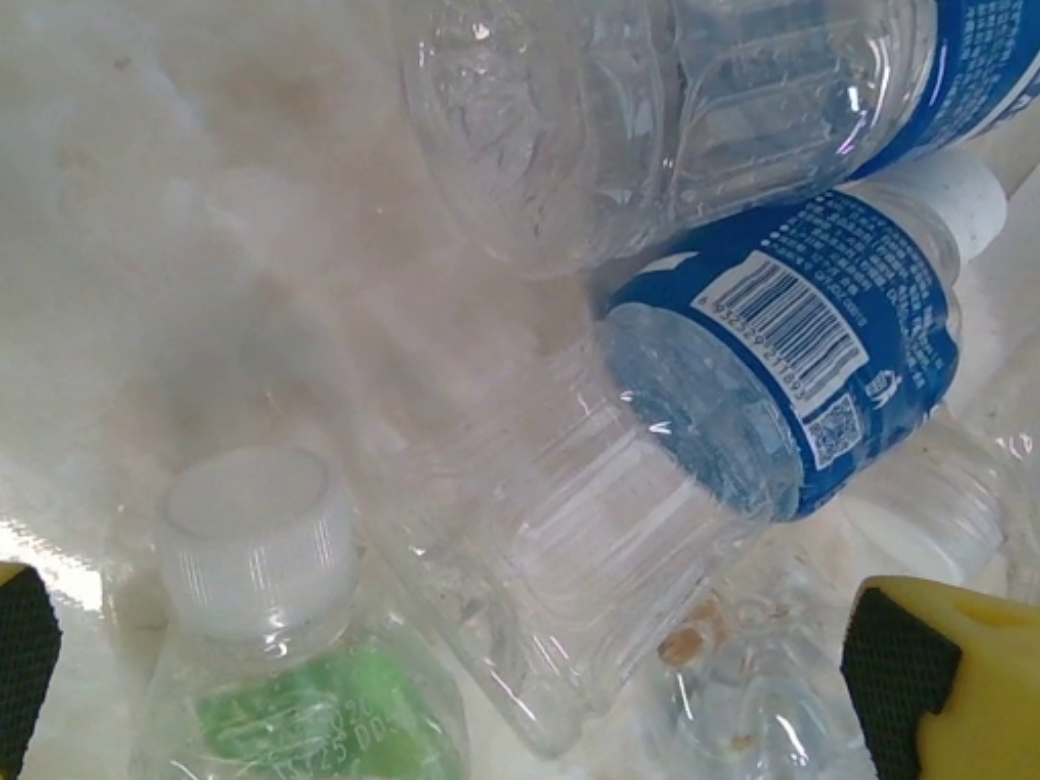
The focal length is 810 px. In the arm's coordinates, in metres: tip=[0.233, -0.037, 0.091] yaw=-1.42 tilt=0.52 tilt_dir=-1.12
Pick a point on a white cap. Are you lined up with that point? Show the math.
White cap: pixel (256, 523)
Where the gripper would land: (253, 382)
Gap right in the picture ≈ -0.011 m
Gap up in the picture ≈ -0.010 m
Picture right, in the arm's axes = (cos(yaw), sin(yaw)) = (cos(-1.42), sin(-1.42)) = (0.150, -0.989)
Picture up, in the arm's axes = (-sin(yaw), cos(yaw)) = (0.989, 0.150)
Move = gap right * picture right + gap up * picture up = -0.011 * (0.150, -0.989) + (-0.010) * (0.989, 0.150) = (-0.012, 0.009) m
New position = tip + move = (0.233, -0.037) + (-0.012, 0.009) = (0.221, -0.028) m
Length of the move = sqrt((-0.012)^2 + 0.009^2) = 0.015 m
Lined up (within 0.02 m)? 0.015 < 0.02, so yes
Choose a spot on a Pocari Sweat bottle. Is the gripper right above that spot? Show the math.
Pocari Sweat bottle: pixel (770, 355)
Where the gripper would land: (253, 382)
Gap right in the picture ≈ 0.080 m
Gap up in the picture ≈ 0.011 m
Picture right, in the arm's axes = (cos(yaw), sin(yaw)) = (cos(-1.42), sin(-1.42)) = (0.150, -0.989)
Picture up, in the arm's axes = (-sin(yaw), cos(yaw)) = (0.989, 0.150)
Move = gap right * picture right + gap up * picture up = 0.080 * (0.150, -0.989) + 0.011 * (0.989, 0.150) = (0.023, -0.077) m
New position = tip + move = (0.233, -0.037) + (0.023, -0.077) = (0.256, -0.114) m
Length of the move = sqrt(0.023^2 + (-0.077)^2) = 0.080 m
Lined up (within 0.02 m)? 0.080 >= 0.02, so no
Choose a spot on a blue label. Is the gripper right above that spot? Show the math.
Blue label: pixel (819, 293)
Where the gripper would land: (253, 382)
Gap right in the picture ≈ 0.093 m
Gap up in the picture ≈ 0.020 m
Picture right, in the arm's axes = (cos(yaw), sin(yaw)) = (cos(-1.42), sin(-1.42)) = (0.150, -0.989)
Picture up, in the arm's axes = (-sin(yaw), cos(yaw)) = (0.989, 0.150)
Move = gap right * picture right + gap up * picture up = 0.093 * (0.150, -0.989) + 0.020 * (0.989, 0.150) = (0.034, -0.089) m
New position = tip + move = (0.233, -0.037) + (0.034, -0.089) = (0.267, -0.126) m
Length of the move = sqrt(0.034^2 + (-0.089)^2) = 0.095 m
Lined up (within 0.02 m)? 0.095 >= 0.02, so no
